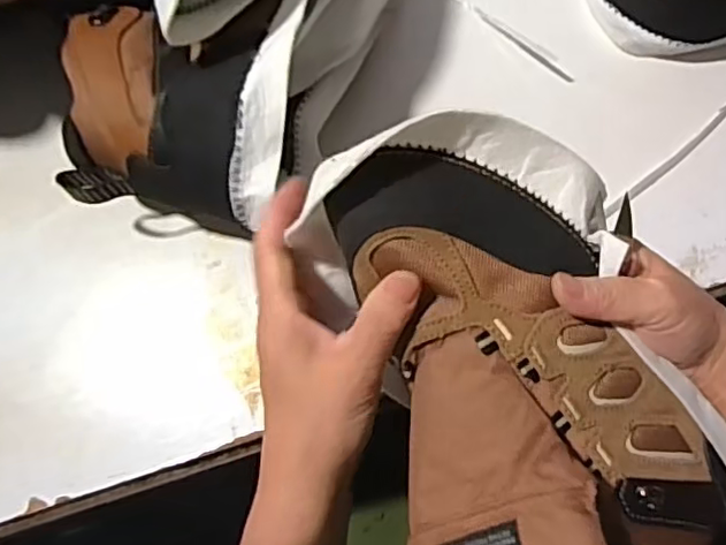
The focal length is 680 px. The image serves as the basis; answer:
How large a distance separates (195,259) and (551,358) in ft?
0.836

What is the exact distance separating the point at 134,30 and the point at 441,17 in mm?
193

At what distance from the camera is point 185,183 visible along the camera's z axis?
399mm

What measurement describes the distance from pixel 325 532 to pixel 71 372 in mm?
224

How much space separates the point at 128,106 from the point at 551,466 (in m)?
0.284

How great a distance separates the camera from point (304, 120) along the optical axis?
460 mm

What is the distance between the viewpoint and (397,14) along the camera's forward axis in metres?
0.494

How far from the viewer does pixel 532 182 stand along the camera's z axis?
0.305m

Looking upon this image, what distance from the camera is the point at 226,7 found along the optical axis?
393mm

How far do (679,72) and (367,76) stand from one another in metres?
0.216

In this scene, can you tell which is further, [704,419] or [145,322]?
[145,322]

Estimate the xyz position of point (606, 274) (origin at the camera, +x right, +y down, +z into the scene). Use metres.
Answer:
(0.115, 0.001, 0.307)

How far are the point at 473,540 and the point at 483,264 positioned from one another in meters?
0.120

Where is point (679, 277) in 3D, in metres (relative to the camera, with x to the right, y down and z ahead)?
(0.157, 0.002, 0.315)

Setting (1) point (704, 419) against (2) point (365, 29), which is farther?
(2) point (365, 29)

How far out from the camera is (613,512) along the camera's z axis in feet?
0.917

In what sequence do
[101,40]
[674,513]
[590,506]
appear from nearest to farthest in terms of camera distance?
[590,506]
[674,513]
[101,40]

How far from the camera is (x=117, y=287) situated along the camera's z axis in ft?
1.547

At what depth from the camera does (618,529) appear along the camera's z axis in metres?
0.277

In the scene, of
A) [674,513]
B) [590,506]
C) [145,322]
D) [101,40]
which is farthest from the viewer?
[145,322]

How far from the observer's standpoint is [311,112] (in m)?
0.459

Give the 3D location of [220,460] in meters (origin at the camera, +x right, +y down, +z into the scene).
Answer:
(-0.084, 0.118, 0.446)

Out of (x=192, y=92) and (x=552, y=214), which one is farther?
(x=192, y=92)
